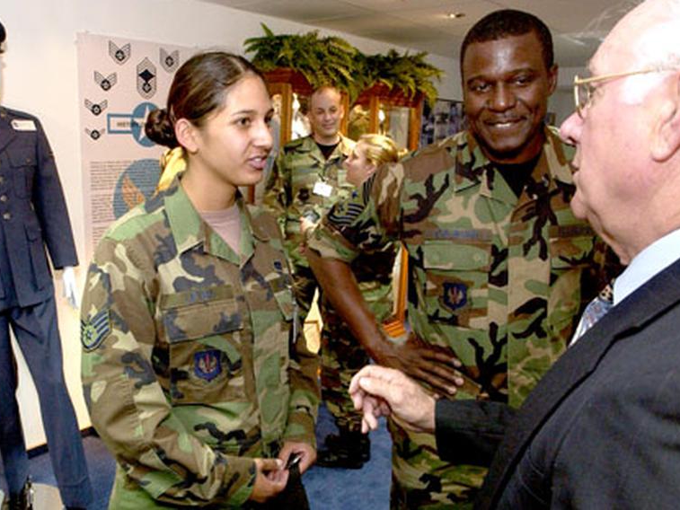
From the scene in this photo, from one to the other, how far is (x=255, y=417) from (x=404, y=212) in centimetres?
70

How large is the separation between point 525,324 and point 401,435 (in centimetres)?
48

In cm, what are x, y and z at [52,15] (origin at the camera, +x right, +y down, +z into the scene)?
(-151, -126, 304)

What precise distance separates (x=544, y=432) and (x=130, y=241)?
986 millimetres

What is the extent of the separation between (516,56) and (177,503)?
52.6 inches

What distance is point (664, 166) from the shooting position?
69 cm

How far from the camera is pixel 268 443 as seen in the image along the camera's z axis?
4.85 ft

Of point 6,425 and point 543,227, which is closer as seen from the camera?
point 543,227

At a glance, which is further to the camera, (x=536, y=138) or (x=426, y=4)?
(x=426, y=4)

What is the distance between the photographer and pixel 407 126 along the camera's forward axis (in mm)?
5464

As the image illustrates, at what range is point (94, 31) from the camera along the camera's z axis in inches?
127

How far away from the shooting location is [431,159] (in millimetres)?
1665

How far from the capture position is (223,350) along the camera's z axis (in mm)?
1375

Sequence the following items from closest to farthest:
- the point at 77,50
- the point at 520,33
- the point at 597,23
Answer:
the point at 597,23, the point at 520,33, the point at 77,50

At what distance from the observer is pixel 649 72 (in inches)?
27.7

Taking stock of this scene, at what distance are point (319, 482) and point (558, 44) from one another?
179 inches

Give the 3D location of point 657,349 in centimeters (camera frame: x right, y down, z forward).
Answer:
(31, 9, 57)

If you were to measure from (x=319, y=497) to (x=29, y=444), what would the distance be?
1.66 meters

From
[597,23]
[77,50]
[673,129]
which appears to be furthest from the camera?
[77,50]

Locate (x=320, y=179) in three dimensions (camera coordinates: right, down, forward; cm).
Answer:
(-13, -50, 383)

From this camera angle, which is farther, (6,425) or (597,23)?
(6,425)

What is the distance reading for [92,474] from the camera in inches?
120

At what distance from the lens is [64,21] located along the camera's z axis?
3.08m
